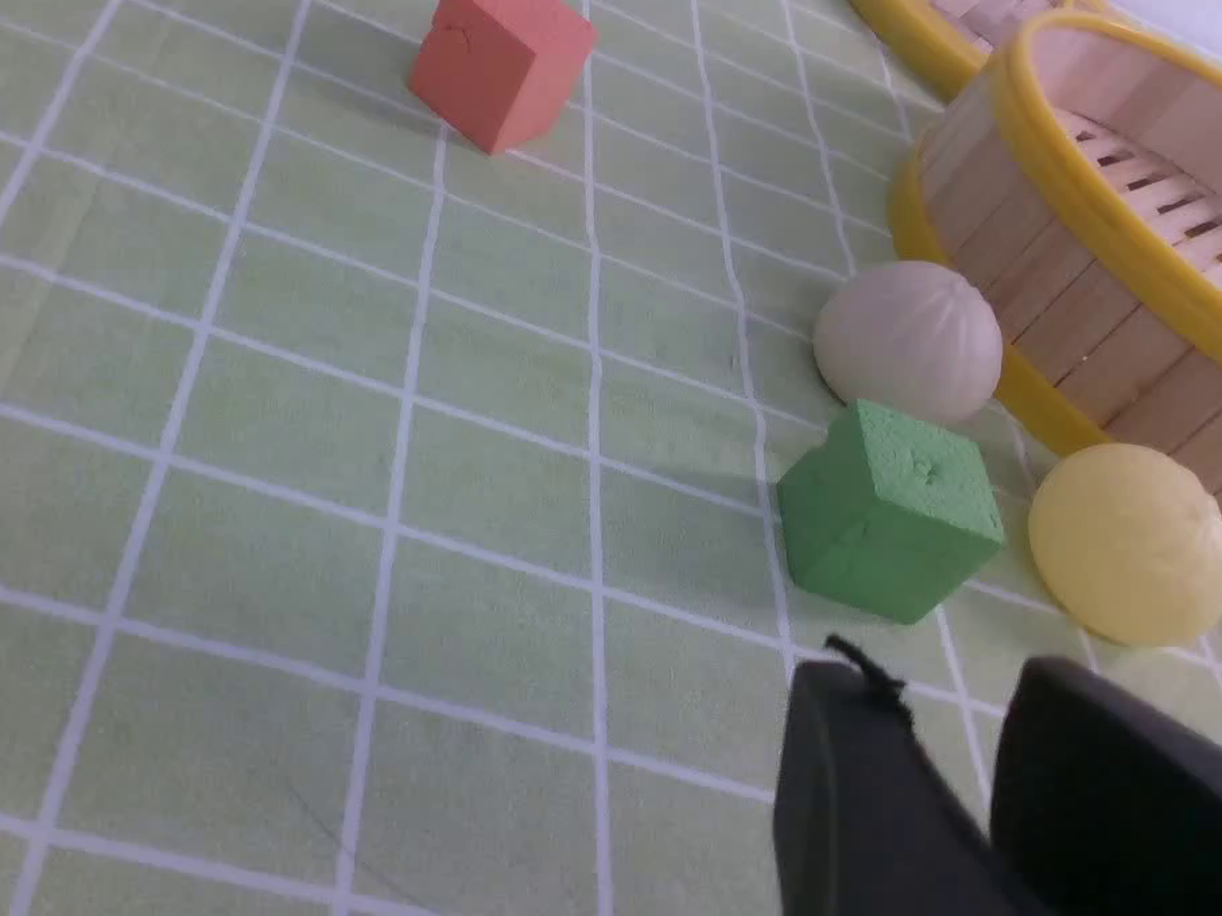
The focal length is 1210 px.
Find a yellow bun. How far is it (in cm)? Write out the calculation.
Location: (1132, 542)
Edges: (1067, 613), (1199, 480)
Span in pixels = √((1199 − 1067)² + (613 − 480)²) = 187 px
Real span ≈ 4.7 cm
Distance from the camera = focal length × real span ÷ span in pixels = 1210 × 4.7 ÷ 187 = 30.4 cm
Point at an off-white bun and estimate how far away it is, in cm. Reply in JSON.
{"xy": [907, 340], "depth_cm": 33.0}
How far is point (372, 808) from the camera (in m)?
0.205
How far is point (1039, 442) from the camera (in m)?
0.373
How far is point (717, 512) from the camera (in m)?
0.290
